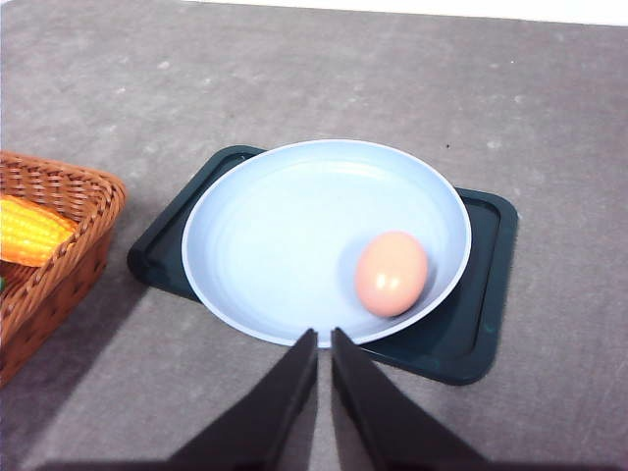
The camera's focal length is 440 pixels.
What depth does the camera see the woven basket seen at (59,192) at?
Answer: 0.332 m
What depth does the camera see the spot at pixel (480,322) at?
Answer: 0.276 m
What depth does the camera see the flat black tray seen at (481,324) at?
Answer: 0.275 m
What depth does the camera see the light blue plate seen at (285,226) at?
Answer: 0.344 m
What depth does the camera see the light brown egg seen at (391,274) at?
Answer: 0.264 m
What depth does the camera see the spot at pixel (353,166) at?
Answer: 0.371 m
